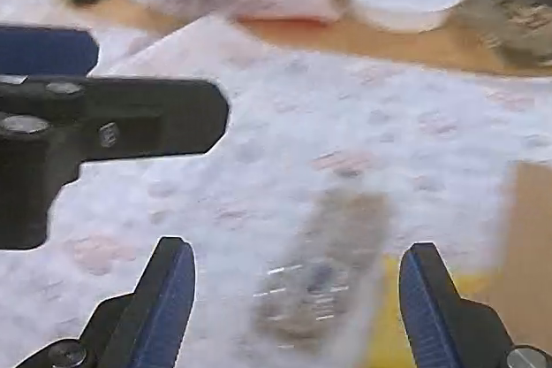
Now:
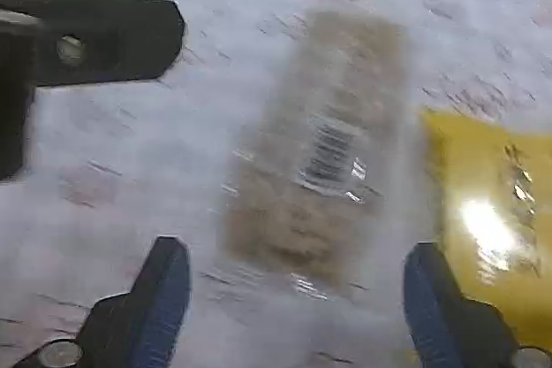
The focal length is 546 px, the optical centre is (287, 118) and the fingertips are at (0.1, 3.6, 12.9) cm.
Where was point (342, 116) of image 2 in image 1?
[335, 256]
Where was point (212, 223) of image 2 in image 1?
[246, 314]
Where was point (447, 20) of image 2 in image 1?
[427, 193]
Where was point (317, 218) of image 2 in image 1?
[311, 316]
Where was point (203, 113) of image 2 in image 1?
[248, 250]
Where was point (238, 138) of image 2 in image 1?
[266, 268]
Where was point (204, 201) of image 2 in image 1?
[242, 301]
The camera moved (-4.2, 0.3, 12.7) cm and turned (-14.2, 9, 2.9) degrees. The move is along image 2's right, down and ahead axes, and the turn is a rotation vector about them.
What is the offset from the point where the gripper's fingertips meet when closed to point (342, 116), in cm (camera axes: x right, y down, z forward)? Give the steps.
Same point in image 1: (335, 256)
Lens distortion: small
Corrected for the turn = (335, 256) rotated by (14.2, -9, -2.9) degrees = (252, 117)
Disparity in x = 252 - 342 = -90 px
Pixels from centre = 252 - 287 = -35 px
Depth = (focal length * move right - pixels from centre * move ahead) / disparity = (546 * (-4.2) - (-35) * 12.7) / (-90) = (-2293.2 - (-444.5)) / (-90) = -1848.7 / (-90) = 20.5 cm
Right of the camera = (x - centre x) * depth / focal length = (342 - 287) * 20.5 / 546 = 2.1 cm
Down from the camera = (y - centre y) * depth / focal length = (116 - 118) * 20.5 / 546 = -0.1 cm
Offset = (right, down, depth) - fingertips = (2.1, -0.1, 20.5) - (0.1, 3.6, 12.9) = (2.0, -3.7, 7.6) cm
Between the fingers? no
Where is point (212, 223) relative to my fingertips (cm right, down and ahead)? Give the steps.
Same point in image 1: (246, 314)
Lens distortion: too large to triangulate
Depth ~ 17.6 cm
Right of the camera = (x - centre x) * depth / focal length = (212 - 287) * 17.6 / 546 = -2.4 cm
Down from the camera = (y - centre y) * depth / focal length = (223 - 118) * 17.6 / 546 = 3.4 cm
Offset = (right, down, depth) - fingertips = (-2.4, 3.4, 17.6) - (0.1, 3.6, 12.9) = (-2.5, -0.2, 4.7) cm
Between the fingers? no
